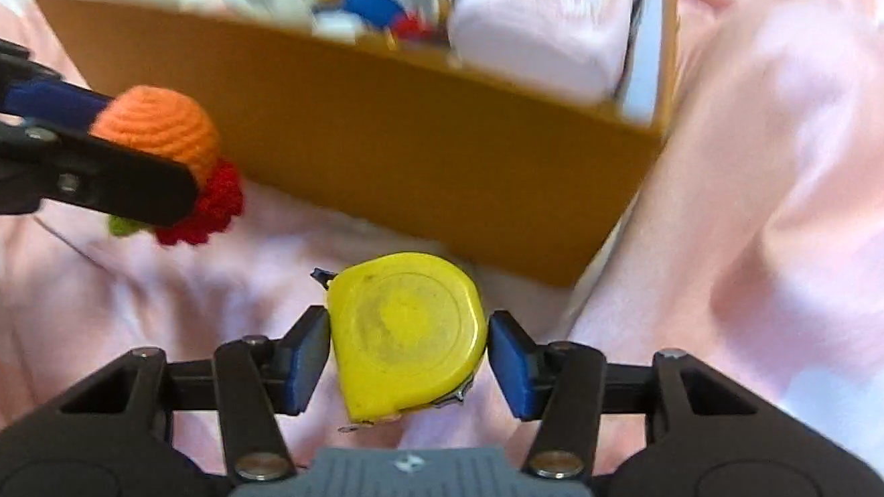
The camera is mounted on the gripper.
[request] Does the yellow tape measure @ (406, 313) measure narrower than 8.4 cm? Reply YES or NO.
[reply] YES
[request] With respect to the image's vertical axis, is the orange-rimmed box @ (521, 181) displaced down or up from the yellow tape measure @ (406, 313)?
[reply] up
